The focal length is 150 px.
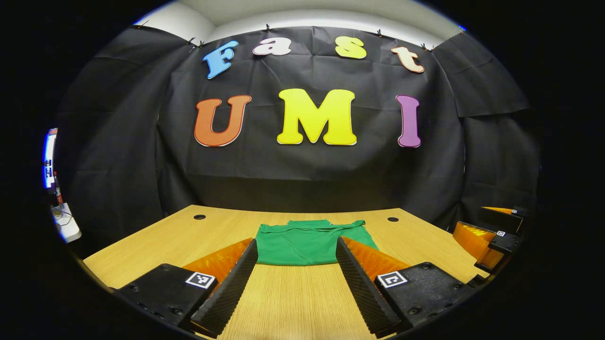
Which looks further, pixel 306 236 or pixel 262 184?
pixel 262 184

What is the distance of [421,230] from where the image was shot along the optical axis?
0.399 m

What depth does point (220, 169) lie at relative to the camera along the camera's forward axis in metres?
0.613

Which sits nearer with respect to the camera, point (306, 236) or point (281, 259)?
point (281, 259)

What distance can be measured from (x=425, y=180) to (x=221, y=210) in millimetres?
1025

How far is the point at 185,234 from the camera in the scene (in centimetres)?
35.4

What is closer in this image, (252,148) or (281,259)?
(281,259)

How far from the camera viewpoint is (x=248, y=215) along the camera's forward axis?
0.599 meters

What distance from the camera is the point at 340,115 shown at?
1.955ft

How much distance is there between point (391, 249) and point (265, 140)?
646 mm

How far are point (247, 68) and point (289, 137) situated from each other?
497mm

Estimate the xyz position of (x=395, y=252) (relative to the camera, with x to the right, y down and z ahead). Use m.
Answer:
(0.267, 0.259, 0.309)

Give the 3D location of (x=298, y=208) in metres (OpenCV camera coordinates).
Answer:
(-0.011, 0.185, 0.644)

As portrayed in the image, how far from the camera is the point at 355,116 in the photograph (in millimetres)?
598

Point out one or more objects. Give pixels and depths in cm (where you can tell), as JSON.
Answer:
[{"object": "wooden table", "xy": [293, 302]}, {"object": "green shirt", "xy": [310, 243], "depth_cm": 39.4}]

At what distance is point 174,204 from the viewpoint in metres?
0.581

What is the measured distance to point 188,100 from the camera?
1.797ft

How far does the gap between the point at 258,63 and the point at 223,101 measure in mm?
293
